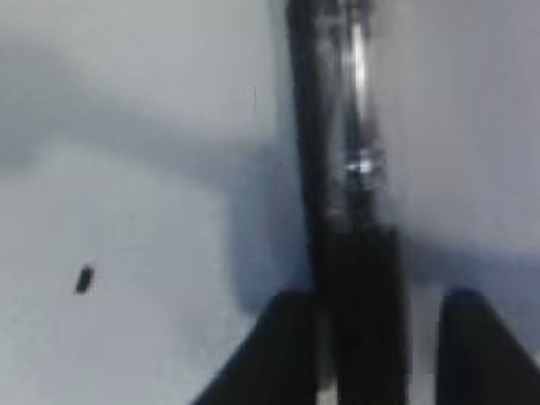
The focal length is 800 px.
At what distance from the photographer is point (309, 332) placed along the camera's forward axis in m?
0.108

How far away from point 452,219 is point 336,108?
0.023 m

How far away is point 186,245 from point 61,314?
21 millimetres

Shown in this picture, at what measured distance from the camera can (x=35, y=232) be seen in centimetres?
11.8

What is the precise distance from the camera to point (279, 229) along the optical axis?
114 mm

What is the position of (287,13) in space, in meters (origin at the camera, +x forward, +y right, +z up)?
(0.102, 0.002, 0.024)

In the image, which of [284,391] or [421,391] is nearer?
[284,391]

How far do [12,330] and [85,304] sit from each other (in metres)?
0.012

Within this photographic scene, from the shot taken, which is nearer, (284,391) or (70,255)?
(284,391)

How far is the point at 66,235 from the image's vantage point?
118 millimetres

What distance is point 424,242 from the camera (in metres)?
0.112

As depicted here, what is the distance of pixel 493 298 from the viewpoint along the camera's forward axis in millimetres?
114

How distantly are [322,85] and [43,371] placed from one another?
0.060 metres

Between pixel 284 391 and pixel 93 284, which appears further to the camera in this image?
pixel 93 284

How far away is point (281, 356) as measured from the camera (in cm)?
9.9

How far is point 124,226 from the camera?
0.117m

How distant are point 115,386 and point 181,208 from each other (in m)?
0.030

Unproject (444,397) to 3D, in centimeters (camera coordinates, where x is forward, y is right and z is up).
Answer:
(10.9, 2.4, -2.6)

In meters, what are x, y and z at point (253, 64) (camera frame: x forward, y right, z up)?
(0.107, -0.002, 0.018)

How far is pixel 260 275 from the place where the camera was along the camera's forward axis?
4.59 inches
